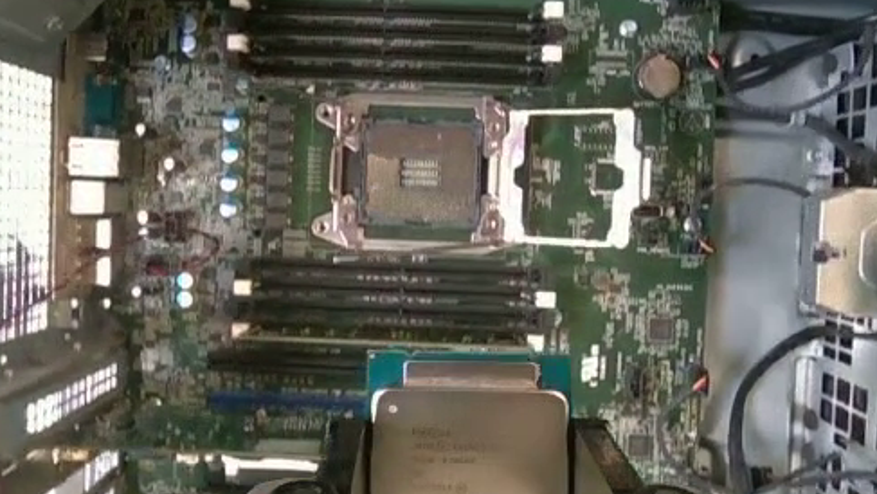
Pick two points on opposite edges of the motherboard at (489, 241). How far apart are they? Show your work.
True size ≈ 28.4 cm
Endpoints: (126, 241), (706, 241)
Size in pixels = 706 − 126 = 580 px
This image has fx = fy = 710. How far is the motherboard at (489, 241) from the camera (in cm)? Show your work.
Depth = focal length × true size / size in pixels = 710 × 28.4 / 580 = 34.8 cm
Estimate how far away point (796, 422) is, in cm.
36.9
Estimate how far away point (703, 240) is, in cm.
34.7
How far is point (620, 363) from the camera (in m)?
0.35
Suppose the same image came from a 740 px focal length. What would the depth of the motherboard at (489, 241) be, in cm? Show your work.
Depth = focal length × true size / size in pixels = 740 × 28.4 / 580 = 36.2 cm
